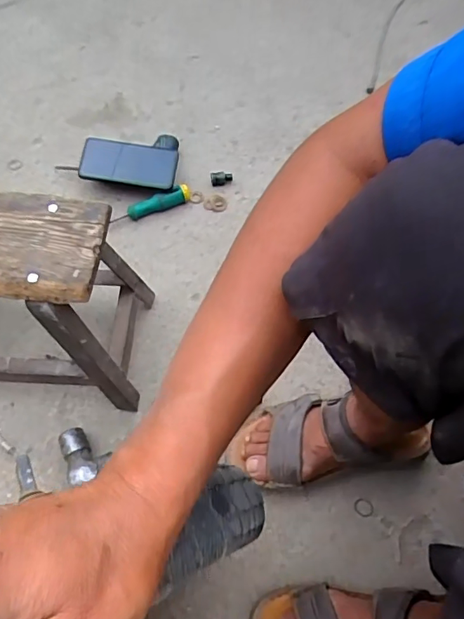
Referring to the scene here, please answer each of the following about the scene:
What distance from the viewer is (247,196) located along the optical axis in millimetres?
794

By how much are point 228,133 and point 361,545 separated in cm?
66.3

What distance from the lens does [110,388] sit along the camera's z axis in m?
0.595

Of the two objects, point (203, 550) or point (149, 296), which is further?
point (149, 296)

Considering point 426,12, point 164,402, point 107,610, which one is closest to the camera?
point 107,610

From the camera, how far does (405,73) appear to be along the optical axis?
276mm

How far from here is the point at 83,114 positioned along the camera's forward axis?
826mm

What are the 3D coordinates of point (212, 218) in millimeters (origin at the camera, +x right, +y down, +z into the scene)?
(-32, -148, 788)

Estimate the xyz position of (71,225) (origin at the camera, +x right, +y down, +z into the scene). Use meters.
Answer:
(-0.159, -0.083, 0.475)

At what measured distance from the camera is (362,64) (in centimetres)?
89.0

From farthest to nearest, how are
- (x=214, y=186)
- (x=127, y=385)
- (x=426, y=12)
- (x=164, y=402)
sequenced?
(x=426, y=12)
(x=214, y=186)
(x=127, y=385)
(x=164, y=402)

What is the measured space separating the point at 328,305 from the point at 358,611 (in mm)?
422

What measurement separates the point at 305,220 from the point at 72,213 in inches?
11.37

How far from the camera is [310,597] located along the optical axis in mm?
521

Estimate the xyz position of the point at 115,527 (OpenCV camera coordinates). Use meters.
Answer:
(-0.052, 0.098, 0.215)

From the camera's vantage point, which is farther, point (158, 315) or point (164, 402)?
point (158, 315)

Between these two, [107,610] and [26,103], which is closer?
[107,610]

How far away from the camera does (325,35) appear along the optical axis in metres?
0.896

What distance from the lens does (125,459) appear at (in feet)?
0.800

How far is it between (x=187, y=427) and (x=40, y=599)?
9.3cm

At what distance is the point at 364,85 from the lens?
35.02 inches

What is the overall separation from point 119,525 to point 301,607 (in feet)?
1.281
